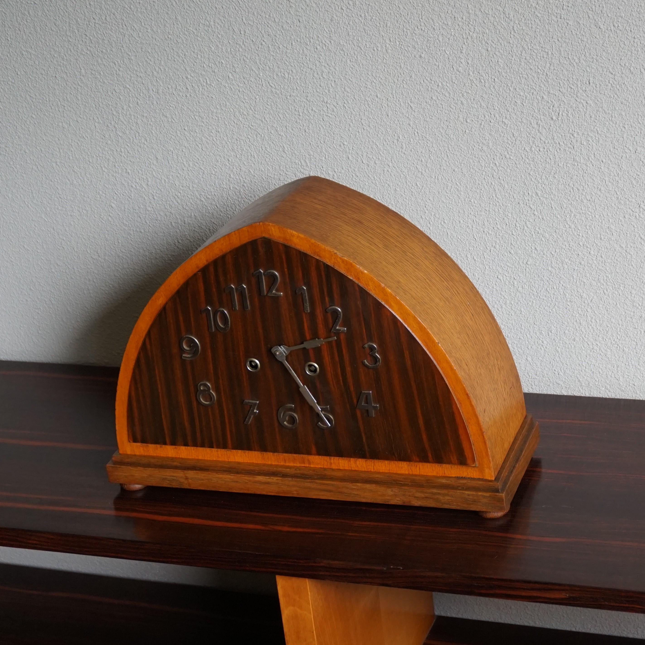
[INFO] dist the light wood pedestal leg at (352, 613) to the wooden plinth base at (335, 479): 13cm
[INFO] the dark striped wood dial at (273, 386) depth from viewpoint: 132cm
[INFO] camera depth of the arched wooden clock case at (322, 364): 129cm
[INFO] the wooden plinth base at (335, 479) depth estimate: 132cm
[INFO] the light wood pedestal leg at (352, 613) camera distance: 134cm
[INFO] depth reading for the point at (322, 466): 133cm
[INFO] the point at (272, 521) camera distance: 131cm
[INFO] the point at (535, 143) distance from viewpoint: 144cm
